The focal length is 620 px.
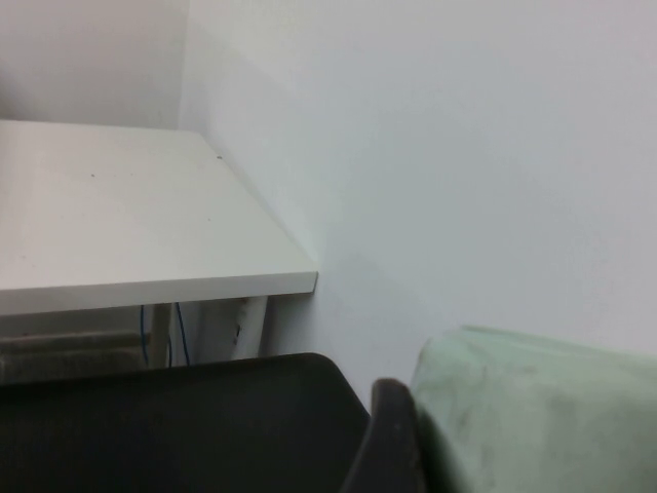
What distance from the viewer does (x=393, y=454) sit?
0.283ft

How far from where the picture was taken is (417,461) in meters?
0.086

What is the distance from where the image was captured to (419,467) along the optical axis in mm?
84

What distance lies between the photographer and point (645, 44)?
37.5 centimetres

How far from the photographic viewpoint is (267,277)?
819 mm

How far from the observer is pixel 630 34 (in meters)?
0.383
